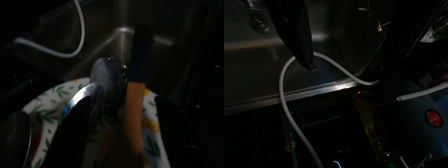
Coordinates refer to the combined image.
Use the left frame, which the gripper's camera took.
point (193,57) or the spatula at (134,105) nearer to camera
The spatula at (134,105) is nearer the lens.
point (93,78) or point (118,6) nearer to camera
Point (93,78) is nearer the lens.
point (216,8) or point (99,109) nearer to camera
Point (99,109) is nearer the lens.
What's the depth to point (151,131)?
Estimated at 149 mm.
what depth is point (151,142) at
Estimated at 142 mm.
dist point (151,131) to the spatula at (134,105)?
It comes to 36 mm.
